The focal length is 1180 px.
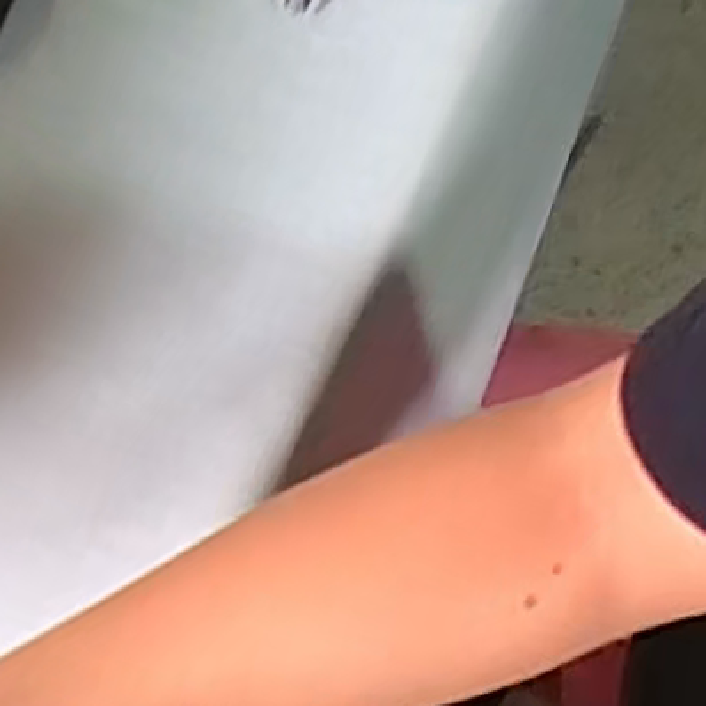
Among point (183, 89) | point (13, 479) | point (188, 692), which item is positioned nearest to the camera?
point (188, 692)

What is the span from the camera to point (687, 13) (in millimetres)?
1488

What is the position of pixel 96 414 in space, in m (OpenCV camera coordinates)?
(-0.090, 0.022, 0.411)

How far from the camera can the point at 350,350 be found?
1.421 feet

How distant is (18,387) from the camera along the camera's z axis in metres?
0.412

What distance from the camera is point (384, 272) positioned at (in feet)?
1.465

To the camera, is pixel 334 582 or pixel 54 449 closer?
pixel 334 582

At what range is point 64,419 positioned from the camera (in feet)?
1.340

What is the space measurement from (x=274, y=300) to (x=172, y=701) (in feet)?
0.543

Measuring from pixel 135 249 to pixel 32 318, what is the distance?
0.046 metres

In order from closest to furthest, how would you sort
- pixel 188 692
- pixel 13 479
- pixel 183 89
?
pixel 188 692 < pixel 13 479 < pixel 183 89

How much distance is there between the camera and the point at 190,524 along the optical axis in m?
0.395

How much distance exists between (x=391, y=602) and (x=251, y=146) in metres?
0.210

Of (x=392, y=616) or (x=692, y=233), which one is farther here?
(x=692, y=233)

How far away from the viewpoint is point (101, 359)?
0.420 metres

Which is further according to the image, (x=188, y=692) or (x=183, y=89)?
(x=183, y=89)

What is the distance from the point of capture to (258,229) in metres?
0.444

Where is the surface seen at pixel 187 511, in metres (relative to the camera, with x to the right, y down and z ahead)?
(-0.056, 0.053, 0.396)

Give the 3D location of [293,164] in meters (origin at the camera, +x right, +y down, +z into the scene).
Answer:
(-0.023, -0.074, 0.458)

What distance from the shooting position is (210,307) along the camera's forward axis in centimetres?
43.0

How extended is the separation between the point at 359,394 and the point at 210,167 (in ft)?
0.344

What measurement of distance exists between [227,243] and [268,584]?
16.6 centimetres

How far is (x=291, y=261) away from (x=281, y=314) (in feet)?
0.077
